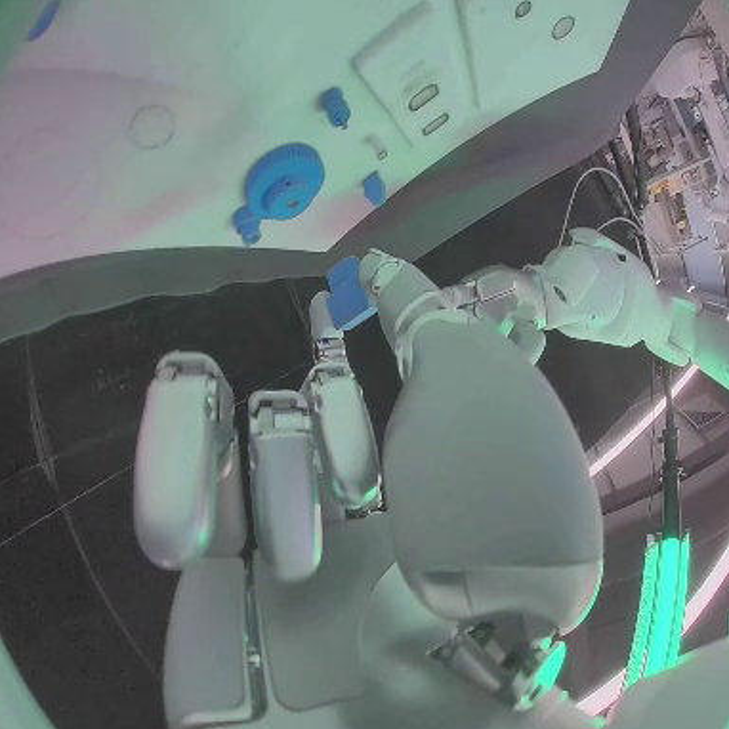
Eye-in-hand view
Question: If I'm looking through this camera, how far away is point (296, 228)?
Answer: approximately 25.9 cm

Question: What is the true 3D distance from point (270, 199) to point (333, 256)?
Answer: approximately 23.7 cm

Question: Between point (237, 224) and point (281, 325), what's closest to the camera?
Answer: point (237, 224)

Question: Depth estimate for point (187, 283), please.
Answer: approximately 23.2 cm

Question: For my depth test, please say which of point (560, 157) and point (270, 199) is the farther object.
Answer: point (560, 157)

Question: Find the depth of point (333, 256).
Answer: approximately 39.5 cm

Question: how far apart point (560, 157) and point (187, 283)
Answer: approximately 61.0 cm

